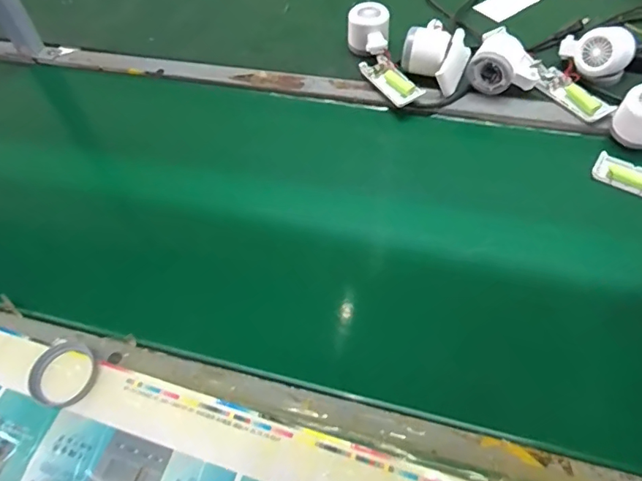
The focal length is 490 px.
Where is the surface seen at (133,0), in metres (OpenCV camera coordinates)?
(-0.319, -0.409, 0.831)

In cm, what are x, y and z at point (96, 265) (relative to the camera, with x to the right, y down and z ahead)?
(-34.5, 3.9, 74.8)

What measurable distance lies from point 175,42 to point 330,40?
0.810ft

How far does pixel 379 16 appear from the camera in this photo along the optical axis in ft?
2.266

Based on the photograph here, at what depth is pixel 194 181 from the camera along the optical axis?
0.753m

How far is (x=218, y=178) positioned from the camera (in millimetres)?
750

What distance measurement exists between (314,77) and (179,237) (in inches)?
12.56

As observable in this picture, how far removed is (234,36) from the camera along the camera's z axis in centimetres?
77.1

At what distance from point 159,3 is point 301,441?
0.752 meters

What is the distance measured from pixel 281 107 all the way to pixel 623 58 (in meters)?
0.448

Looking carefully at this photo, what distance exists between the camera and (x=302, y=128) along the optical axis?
2.314ft

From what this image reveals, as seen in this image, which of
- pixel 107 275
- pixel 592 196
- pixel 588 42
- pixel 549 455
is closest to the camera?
pixel 549 455

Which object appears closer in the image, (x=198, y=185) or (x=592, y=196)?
(x=592, y=196)

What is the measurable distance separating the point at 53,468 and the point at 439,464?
32.0cm

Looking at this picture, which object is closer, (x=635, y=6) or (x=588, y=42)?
(x=588, y=42)

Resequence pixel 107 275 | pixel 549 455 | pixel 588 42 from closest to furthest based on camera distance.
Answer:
pixel 549 455, pixel 588 42, pixel 107 275

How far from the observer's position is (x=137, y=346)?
47.6cm

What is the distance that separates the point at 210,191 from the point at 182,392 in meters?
0.383

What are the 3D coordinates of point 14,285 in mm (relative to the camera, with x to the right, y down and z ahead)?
(-446, 65, 710)

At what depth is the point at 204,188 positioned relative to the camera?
2.478ft

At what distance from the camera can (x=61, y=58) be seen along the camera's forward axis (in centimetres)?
78.1

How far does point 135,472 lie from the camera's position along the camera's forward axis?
1.330ft

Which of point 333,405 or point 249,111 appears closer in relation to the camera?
point 333,405
